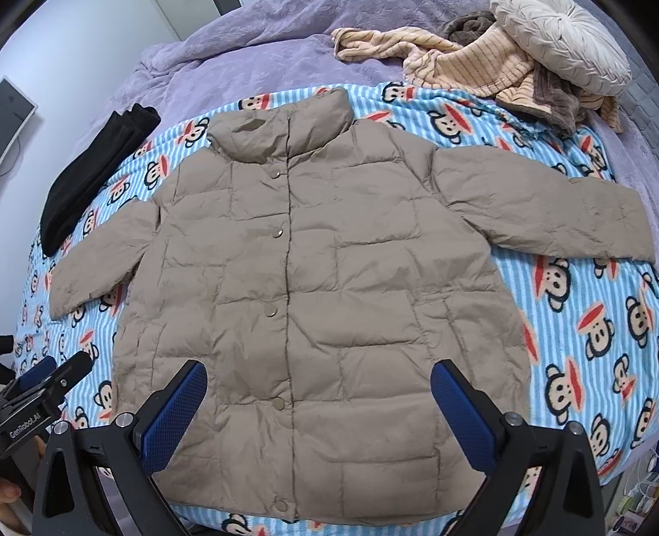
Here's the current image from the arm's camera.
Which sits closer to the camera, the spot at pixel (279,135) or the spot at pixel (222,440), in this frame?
The spot at pixel (222,440) is in front.
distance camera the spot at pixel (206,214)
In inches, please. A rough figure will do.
14 in or so.
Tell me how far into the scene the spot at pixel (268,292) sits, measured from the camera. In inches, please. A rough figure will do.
About 11 in.
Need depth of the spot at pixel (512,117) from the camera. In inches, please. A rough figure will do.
Maybe 13 in.
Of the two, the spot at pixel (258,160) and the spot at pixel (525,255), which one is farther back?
The more distant is the spot at pixel (258,160).
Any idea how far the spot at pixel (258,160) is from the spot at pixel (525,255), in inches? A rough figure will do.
16 in or so.
